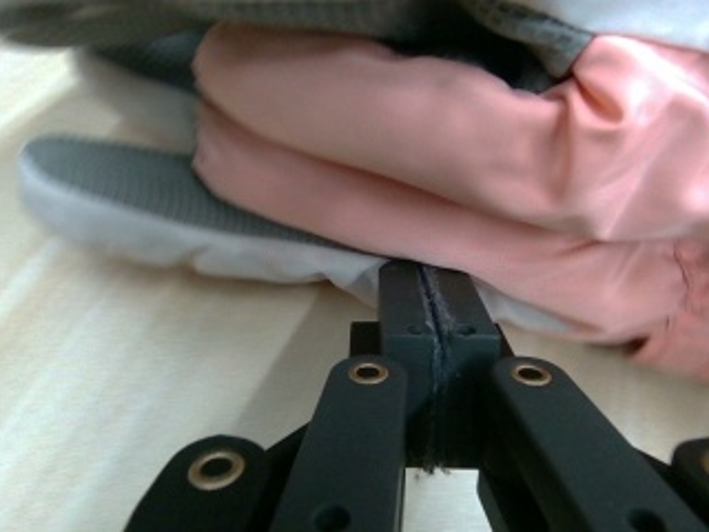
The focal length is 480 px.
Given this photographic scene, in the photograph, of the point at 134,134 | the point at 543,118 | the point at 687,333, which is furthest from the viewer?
the point at 134,134

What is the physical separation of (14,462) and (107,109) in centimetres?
9.3

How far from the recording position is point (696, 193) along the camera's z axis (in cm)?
7.9

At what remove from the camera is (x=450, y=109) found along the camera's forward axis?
8.2 centimetres

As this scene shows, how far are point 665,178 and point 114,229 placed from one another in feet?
0.33

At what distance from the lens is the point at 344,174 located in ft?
0.31

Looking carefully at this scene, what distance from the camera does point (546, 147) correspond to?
78mm

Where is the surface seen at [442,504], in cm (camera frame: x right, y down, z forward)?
(1.8, 4.9, 9.8)

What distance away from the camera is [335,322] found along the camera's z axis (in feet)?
0.36

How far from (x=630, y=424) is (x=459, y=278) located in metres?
0.05

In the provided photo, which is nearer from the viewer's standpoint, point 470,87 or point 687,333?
point 470,87

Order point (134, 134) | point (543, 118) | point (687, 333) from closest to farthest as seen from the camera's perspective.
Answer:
point (543, 118) < point (687, 333) < point (134, 134)

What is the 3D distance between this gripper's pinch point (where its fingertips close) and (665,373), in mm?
66

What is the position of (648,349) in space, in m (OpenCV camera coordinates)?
(0.068, 0.019, 0.107)

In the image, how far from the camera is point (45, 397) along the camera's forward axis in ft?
0.35

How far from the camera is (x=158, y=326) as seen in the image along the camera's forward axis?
0.384 ft

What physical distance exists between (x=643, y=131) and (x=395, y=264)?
0.05 meters

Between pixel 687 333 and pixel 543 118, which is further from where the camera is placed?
pixel 687 333

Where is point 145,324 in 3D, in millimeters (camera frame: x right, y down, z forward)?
(-50, 14, 117)

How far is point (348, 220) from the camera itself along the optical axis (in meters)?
0.10

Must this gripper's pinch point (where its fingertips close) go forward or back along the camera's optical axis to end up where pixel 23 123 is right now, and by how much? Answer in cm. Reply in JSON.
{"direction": "forward", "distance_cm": 2.5}

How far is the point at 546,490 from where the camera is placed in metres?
0.05

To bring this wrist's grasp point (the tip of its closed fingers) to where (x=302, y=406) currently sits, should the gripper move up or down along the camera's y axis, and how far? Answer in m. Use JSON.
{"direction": "down", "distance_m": 0.025}

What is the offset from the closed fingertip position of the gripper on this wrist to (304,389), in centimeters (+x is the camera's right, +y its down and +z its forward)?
(-2.7, 2.2, 0.2)

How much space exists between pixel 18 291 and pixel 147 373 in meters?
0.04

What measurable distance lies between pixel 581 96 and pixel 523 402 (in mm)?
49

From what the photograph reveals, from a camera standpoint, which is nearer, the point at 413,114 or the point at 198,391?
the point at 413,114
